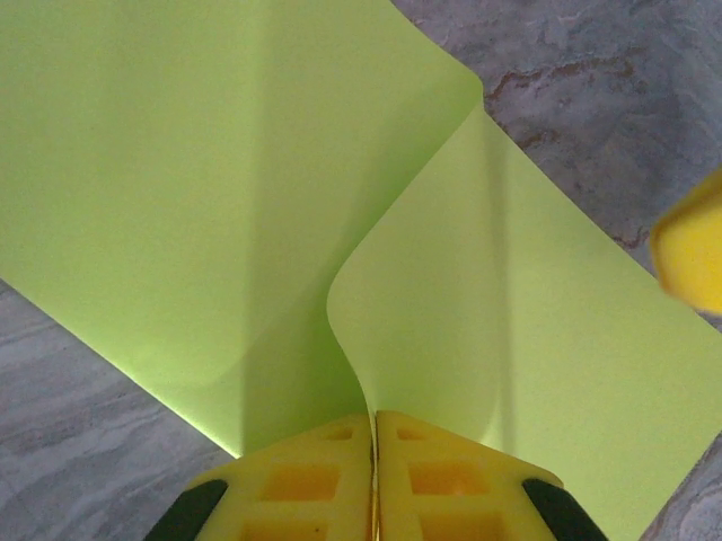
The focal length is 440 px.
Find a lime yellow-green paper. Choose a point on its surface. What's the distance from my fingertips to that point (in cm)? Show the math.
Where the fingertips would meet: pixel (372, 437), depth ≈ 9.3 cm
Lime yellow-green paper: pixel (227, 168), depth ≈ 8.6 cm
Ahead = object depth - fingertip depth = 8.6 - 9.3 = -0.7 cm
Right of the fingertips ≈ -2.8 cm
Down from the fingertips ≈ -5.5 cm
Straight-line distance = sqrt(ahead^2 + right^2 + down^2) = sqrt((-0.7)^2 + (-2.8)^2 + (-5.5)^2) = 6.2 cm
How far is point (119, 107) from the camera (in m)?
0.079
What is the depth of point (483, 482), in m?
0.066
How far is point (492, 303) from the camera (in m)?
0.106
